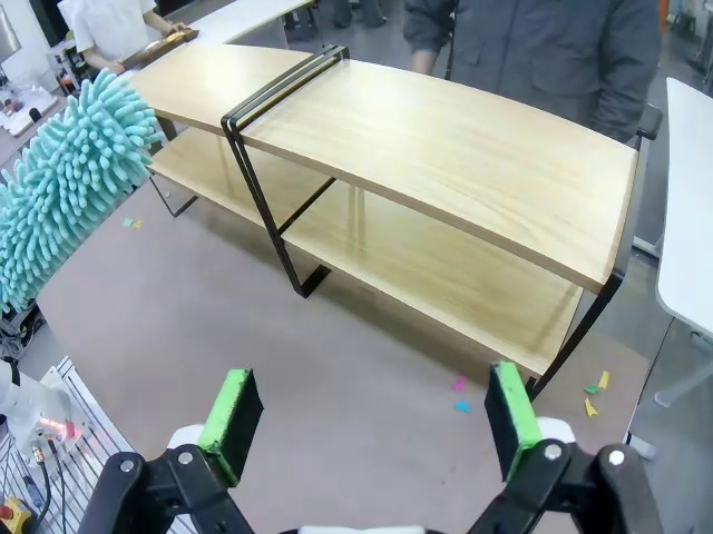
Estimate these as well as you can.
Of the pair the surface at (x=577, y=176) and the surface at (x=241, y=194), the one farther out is the surface at (x=241, y=194).
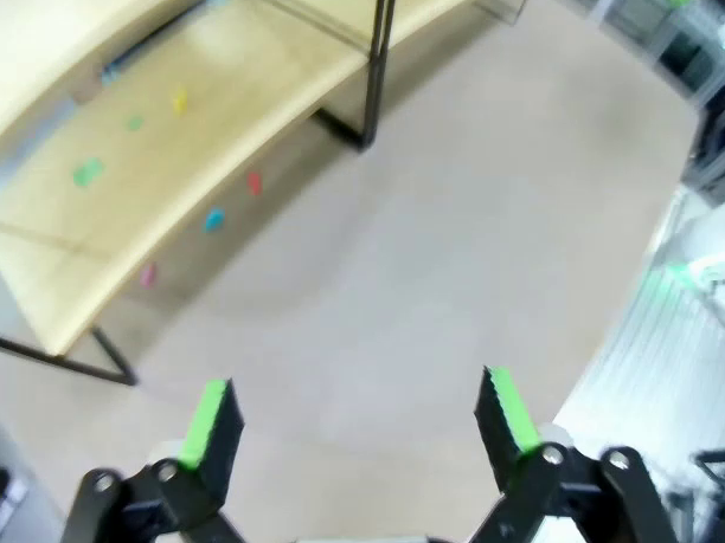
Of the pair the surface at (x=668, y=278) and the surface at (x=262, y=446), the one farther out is the surface at (x=668, y=278).
